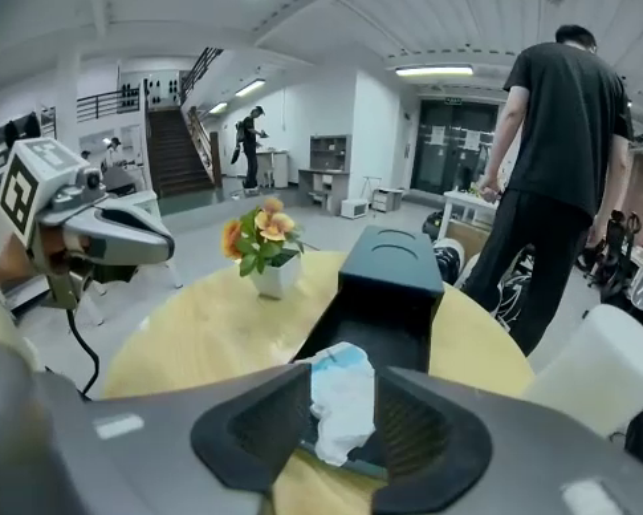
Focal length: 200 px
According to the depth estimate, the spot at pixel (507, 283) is 106.7 centimetres from the camera.
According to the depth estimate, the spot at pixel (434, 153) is 433.9 centimetres from the camera.
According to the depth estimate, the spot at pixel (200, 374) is 20.6 centimetres from the camera.
